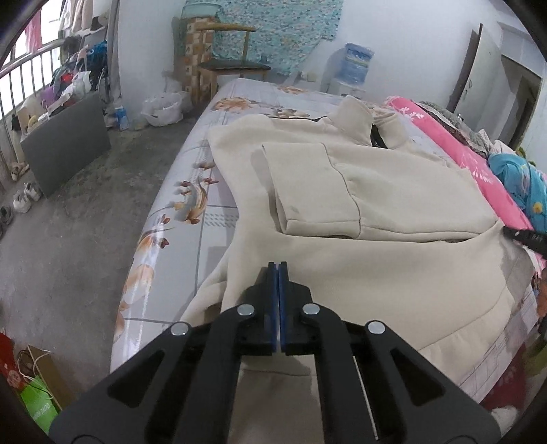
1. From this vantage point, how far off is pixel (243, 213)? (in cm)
14.7 cm
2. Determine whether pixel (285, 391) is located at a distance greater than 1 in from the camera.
Yes
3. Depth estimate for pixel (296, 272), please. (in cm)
12.3 cm
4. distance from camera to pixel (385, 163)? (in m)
0.241 m
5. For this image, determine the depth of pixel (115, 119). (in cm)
108.3 cm
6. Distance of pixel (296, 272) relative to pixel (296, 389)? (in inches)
2.8 in
